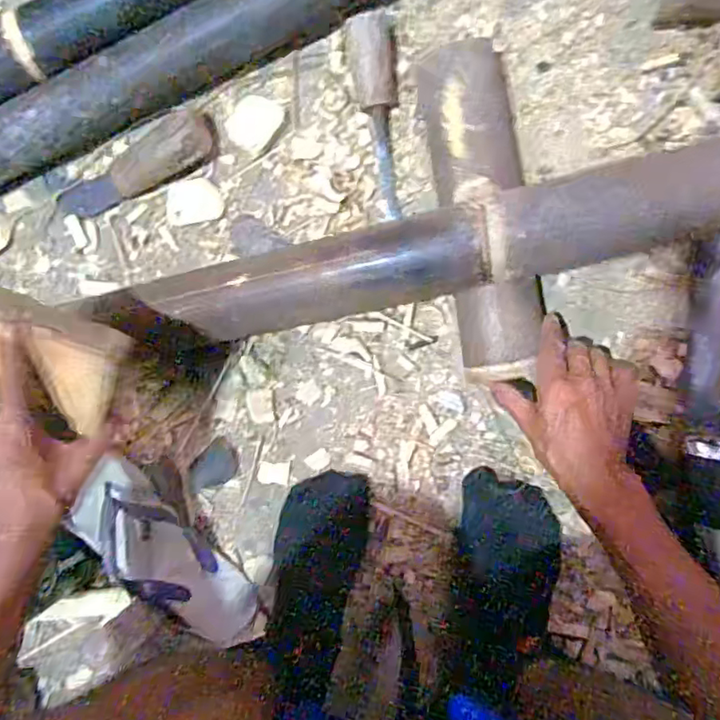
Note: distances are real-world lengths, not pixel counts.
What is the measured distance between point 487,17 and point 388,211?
0.203 metres

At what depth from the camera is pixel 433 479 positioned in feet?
2.011

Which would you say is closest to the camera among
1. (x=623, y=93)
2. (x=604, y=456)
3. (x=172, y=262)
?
(x=604, y=456)

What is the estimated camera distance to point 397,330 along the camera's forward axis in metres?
0.598

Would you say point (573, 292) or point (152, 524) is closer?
point (573, 292)

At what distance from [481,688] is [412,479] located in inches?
8.65

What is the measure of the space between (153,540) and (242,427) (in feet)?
0.522

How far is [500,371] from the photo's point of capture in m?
0.545

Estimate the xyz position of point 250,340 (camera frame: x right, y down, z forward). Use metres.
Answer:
(-0.115, -0.021, 0.615)

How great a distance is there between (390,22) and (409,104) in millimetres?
78

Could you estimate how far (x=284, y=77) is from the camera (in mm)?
589

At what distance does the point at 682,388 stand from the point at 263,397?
41.4 centimetres

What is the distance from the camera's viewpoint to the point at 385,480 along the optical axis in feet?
2.034

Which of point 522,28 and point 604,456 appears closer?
point 604,456

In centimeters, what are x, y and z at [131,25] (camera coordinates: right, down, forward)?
(-21.6, -31.6, 55.3)

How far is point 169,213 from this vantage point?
0.620 meters

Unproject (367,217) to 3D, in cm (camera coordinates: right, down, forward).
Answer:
(0.8, -14.4, 59.0)

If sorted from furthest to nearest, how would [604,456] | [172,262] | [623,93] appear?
1. [172,262]
2. [623,93]
3. [604,456]

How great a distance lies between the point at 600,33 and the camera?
1.812 ft

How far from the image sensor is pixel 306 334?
0.613 m

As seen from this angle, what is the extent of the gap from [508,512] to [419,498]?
92 mm

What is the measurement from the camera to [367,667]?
0.612 meters

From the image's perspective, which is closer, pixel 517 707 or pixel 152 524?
pixel 517 707
